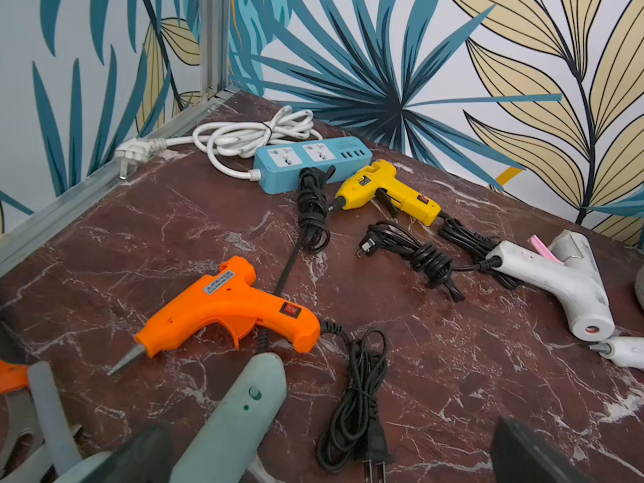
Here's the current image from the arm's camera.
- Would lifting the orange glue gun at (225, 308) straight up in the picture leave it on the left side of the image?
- yes
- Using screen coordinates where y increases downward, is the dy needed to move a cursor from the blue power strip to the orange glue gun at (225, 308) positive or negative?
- positive
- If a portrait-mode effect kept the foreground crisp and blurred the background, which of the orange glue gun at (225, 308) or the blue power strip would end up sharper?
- the orange glue gun
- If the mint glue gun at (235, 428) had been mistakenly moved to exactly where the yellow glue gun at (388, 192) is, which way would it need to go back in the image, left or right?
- left
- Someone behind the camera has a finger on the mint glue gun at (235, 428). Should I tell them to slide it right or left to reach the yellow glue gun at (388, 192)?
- right
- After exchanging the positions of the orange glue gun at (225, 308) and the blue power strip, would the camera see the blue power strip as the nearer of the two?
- yes
